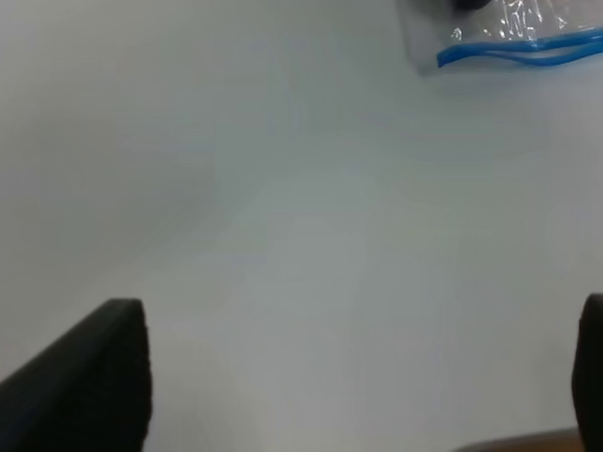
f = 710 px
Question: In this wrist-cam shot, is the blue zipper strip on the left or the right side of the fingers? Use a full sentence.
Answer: The lateral correction needed for the blue zipper strip is to the right.

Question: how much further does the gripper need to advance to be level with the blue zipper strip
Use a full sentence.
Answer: Along the tool axis, the blue zipper strip sits beyond the tool tip by 34.8 centimetres.

